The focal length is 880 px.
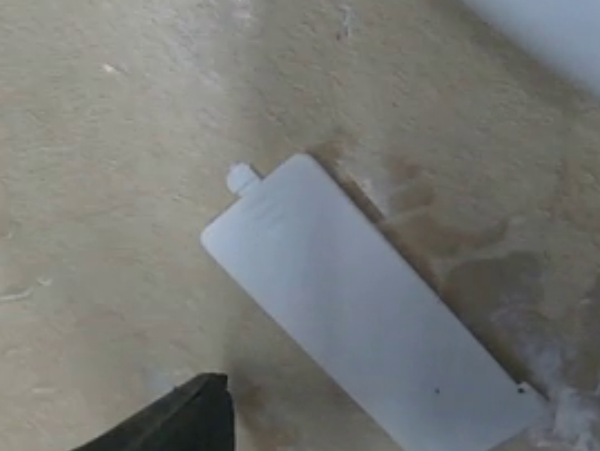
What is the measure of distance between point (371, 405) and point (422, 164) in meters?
0.05

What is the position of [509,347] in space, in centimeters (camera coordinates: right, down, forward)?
(3.5, 2.0, 14.4)

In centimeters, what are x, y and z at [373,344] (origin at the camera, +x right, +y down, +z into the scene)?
(1.3, 2.0, 14.9)

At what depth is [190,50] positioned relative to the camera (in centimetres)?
13.5

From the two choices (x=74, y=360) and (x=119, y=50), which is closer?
(x=119, y=50)

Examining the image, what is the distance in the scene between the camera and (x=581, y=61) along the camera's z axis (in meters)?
0.11

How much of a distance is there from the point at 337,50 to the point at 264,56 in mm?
11

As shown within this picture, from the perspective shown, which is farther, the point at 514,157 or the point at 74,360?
the point at 74,360

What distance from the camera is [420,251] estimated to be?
141 millimetres

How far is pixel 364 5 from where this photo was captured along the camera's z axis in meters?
0.13

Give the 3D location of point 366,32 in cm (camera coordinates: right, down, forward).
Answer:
(1.0, -2.8, 12.8)

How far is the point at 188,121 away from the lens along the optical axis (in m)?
0.14

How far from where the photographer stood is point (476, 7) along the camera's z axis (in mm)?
110

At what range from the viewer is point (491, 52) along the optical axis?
0.412 feet

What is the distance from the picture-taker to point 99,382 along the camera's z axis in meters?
0.16

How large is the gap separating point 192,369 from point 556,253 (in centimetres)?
6.7

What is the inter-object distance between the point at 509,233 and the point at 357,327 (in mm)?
31

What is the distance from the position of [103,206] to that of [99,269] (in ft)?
0.04

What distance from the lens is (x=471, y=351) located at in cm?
14.6
